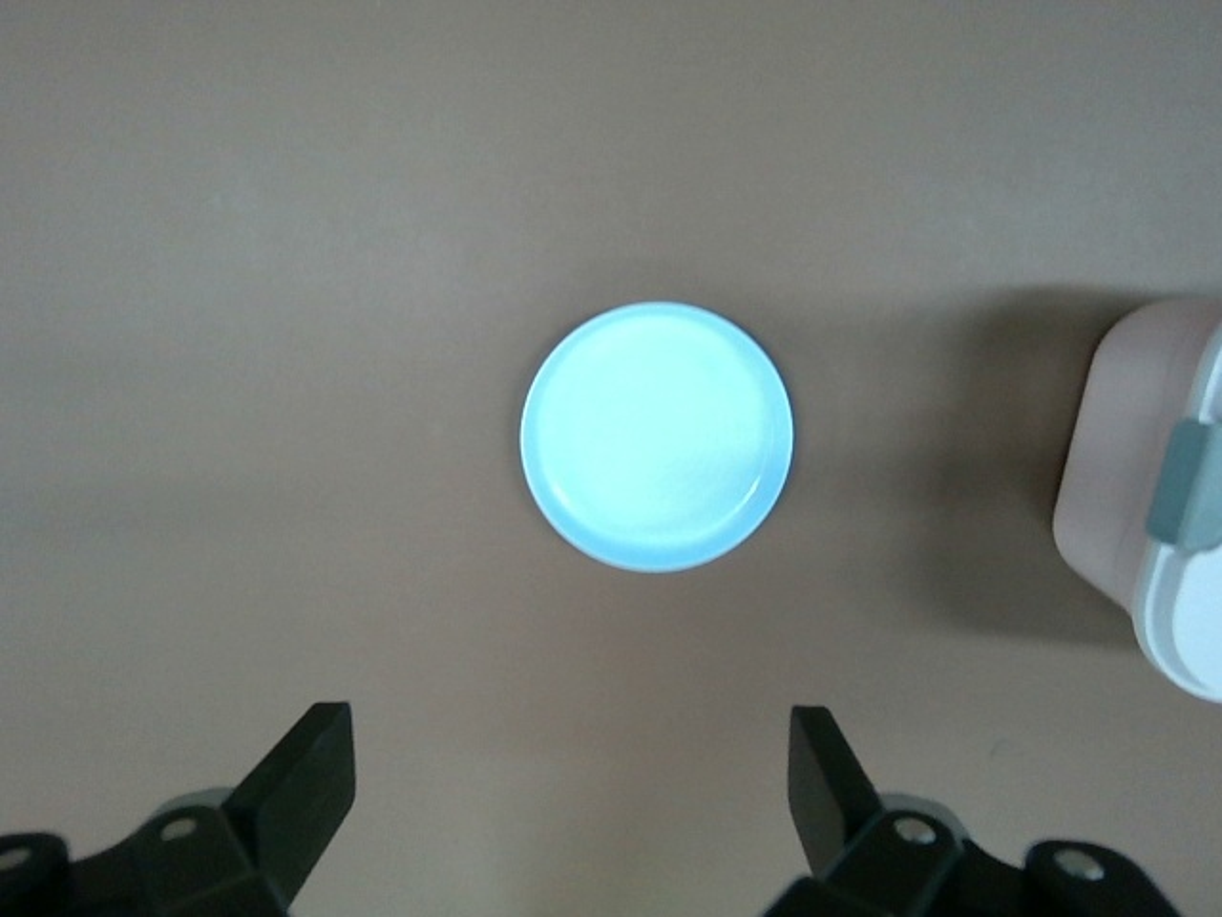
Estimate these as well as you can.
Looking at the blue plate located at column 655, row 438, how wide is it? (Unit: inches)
Approximately 7.3 inches.
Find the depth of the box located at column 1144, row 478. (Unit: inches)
Approximately 16.4 inches.
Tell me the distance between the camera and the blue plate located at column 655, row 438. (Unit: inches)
Approximately 20.4 inches.
